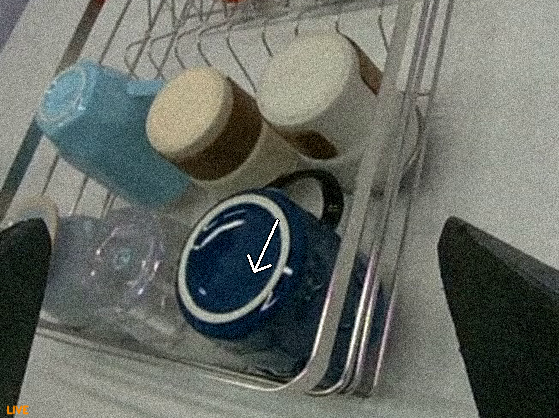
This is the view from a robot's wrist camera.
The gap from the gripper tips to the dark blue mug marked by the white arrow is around 19 cm.
